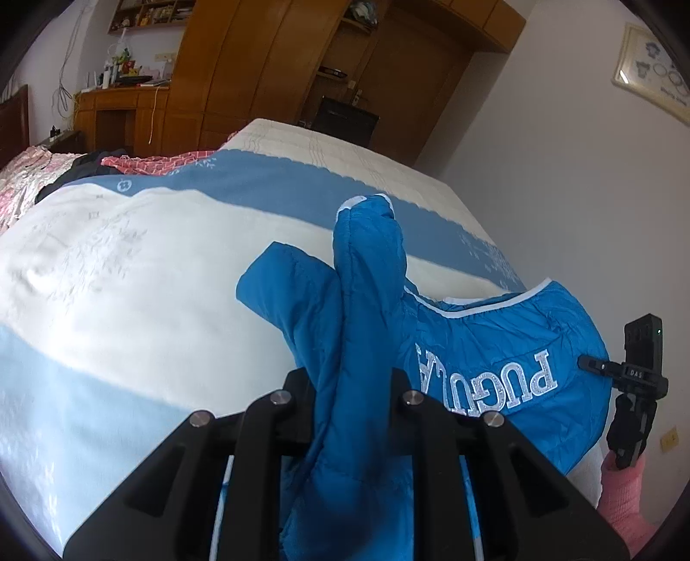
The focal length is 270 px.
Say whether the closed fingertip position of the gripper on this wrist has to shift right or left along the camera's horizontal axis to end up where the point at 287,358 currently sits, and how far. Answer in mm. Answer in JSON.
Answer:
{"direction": "left", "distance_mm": 58}

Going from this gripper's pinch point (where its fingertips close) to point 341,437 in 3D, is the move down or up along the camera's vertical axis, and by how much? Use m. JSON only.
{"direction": "down", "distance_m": 0.022}

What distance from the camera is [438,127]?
2.28 meters

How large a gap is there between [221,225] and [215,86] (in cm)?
182.5

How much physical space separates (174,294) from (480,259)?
0.71 m

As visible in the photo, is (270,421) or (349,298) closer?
(270,421)

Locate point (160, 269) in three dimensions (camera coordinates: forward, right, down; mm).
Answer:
(265, -222, -16)

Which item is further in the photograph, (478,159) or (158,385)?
(478,159)

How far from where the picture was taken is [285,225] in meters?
0.41

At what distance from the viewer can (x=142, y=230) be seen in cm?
28.7

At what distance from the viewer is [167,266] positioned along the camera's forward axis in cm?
27.2

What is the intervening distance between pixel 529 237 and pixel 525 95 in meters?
1.11

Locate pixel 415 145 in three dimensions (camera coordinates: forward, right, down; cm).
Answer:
(250.7, 78.0, -148.7)

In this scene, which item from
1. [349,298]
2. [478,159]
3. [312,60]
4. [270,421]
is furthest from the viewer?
[478,159]

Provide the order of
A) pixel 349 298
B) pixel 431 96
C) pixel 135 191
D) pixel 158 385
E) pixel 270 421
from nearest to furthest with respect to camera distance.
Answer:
pixel 270 421, pixel 349 298, pixel 158 385, pixel 135 191, pixel 431 96

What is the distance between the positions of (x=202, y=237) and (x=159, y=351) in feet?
0.58

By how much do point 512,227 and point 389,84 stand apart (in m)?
1.81

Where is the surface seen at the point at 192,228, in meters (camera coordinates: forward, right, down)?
(0.327, -0.216, -0.078)

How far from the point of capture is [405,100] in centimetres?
214.1

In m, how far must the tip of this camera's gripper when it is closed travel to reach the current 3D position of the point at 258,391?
0.14

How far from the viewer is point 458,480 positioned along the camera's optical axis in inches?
1.80

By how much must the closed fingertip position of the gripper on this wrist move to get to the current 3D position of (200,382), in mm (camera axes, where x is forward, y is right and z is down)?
(77, -133, 57)

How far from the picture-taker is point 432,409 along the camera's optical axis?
2.92 inches

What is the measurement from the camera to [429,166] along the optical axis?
2.35m

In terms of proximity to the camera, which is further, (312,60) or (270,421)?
(312,60)

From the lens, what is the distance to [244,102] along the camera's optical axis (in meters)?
1.50

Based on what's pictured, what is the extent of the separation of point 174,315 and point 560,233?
5.005 ft
